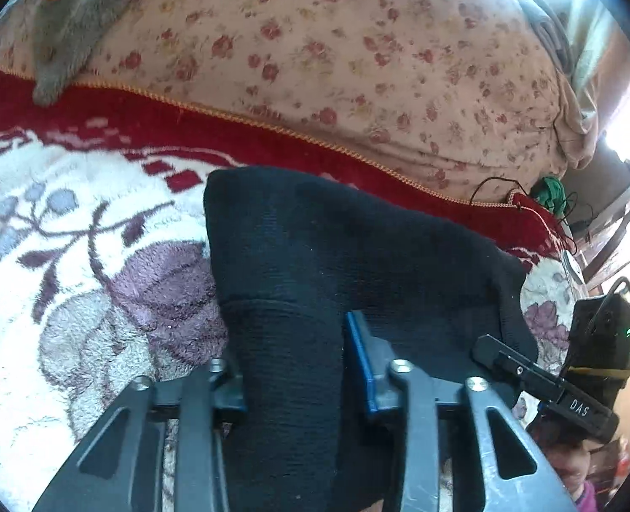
The point at (357,130) is at a depth of 30.7 centimeters.
Of the point at (397,123) and the point at (119,368), the camera is closer to the point at (119,368).
The point at (183,261) appears at a camera distance of 14.0 centimeters.
Between the point at (132,304) and the point at (248,116), the one lying at greater depth is the point at (248,116).
The point at (282,39) has a depth from the camera of 23.0 centimeters.
